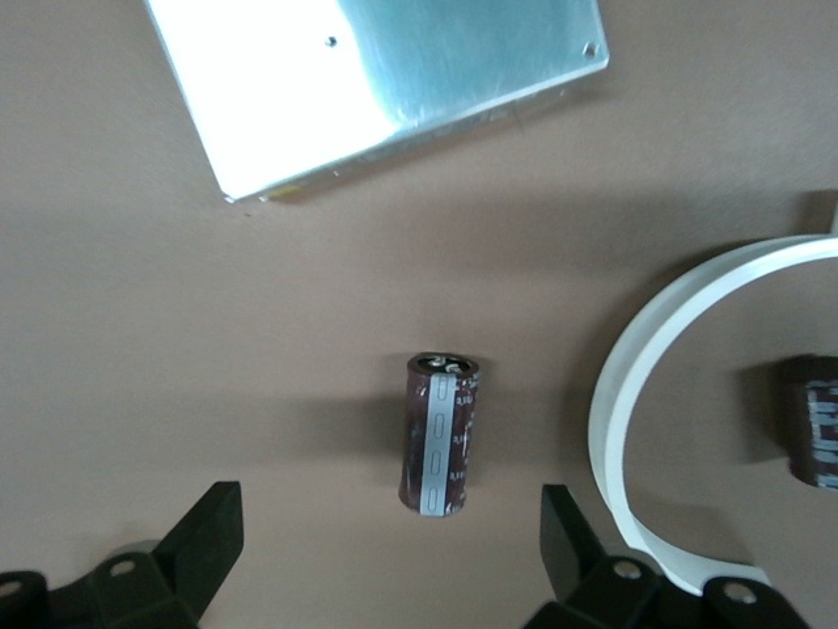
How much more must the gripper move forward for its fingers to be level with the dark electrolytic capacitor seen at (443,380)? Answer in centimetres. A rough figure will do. 3
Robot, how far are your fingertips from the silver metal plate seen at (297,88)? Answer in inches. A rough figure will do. 5
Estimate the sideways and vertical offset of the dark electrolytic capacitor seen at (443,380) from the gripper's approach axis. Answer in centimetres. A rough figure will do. right 2; up 4
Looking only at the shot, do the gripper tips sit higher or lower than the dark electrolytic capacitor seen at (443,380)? lower
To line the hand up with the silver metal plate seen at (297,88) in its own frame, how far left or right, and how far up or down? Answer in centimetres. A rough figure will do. left 3; up 13
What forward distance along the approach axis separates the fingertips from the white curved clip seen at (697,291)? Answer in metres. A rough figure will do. 0.03
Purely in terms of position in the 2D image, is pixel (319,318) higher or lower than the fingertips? higher
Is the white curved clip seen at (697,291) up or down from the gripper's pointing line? up
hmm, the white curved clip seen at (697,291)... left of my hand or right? right
